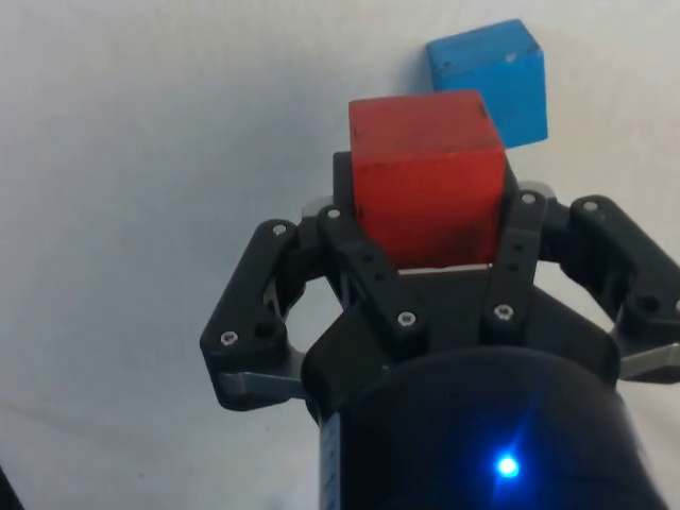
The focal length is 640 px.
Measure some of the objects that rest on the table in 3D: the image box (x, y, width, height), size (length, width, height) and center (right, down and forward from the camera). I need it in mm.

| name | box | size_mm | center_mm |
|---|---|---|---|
| blue cube | [427, 20, 120, 128] | [51, 50, 49] | [77, -89, 347] |

